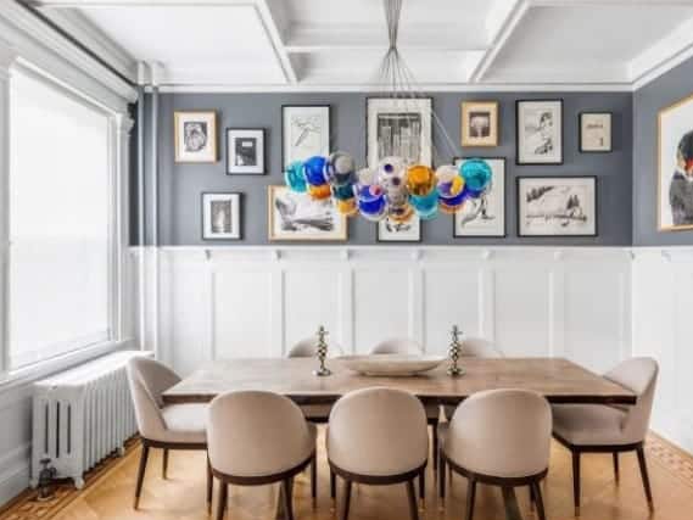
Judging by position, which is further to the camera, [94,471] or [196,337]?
[196,337]

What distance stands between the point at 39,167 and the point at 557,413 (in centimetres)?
377

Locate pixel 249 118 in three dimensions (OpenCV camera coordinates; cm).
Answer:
(-90, -130, 462)

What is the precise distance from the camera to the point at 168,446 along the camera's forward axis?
2.78 metres

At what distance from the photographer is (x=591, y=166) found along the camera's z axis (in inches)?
185

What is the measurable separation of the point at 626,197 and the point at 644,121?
0.67 m

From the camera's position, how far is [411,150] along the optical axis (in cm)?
468

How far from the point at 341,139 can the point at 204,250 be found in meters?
1.63

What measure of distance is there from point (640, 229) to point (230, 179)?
147 inches

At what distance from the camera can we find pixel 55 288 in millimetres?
3539

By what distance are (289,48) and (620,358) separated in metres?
3.96

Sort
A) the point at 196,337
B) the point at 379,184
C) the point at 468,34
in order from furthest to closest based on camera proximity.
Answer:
the point at 196,337 > the point at 468,34 > the point at 379,184

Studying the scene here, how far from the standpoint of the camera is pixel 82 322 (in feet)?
12.6

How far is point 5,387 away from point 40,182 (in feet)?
4.61

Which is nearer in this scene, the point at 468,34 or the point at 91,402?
the point at 91,402

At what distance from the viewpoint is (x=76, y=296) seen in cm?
377

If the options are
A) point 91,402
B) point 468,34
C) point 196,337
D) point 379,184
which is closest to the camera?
point 379,184

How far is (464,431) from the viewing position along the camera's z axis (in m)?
2.45

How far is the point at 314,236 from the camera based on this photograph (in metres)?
4.62

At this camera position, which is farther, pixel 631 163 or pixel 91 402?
pixel 631 163

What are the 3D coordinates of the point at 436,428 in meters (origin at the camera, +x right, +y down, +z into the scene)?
(0.54, 1.02, 3.02)

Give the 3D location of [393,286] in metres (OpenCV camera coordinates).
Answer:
(0.43, 0.25, 4.63)

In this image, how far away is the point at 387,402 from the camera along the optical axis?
232 centimetres
